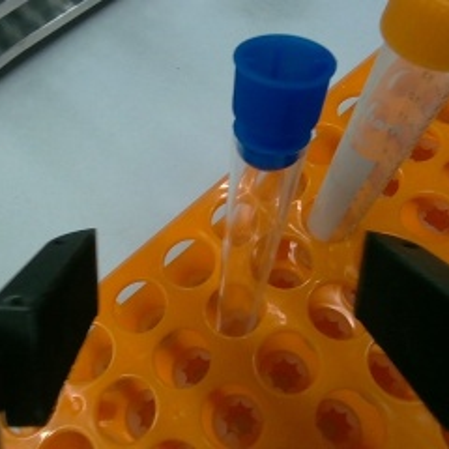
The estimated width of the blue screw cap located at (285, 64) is 1.4 cm.
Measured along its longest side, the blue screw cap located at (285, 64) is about 2.2 cm.
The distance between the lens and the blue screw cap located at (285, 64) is 6.4 cm.
